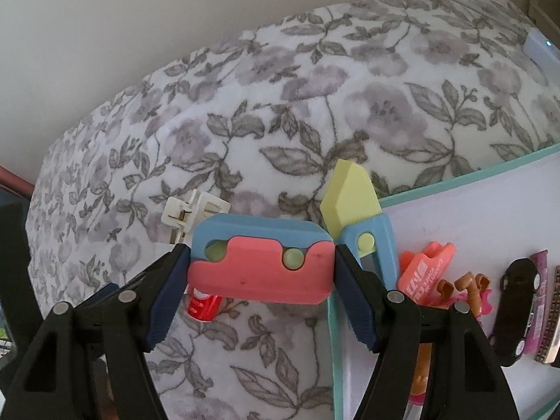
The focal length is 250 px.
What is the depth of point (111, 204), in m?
0.307
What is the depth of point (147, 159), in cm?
30.3
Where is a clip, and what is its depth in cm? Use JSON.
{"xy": [194, 210], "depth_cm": 18.6}
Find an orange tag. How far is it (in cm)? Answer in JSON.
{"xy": [424, 272], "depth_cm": 11.5}
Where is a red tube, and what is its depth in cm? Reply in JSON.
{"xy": [204, 305], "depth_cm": 17.6}
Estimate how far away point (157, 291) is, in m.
0.078
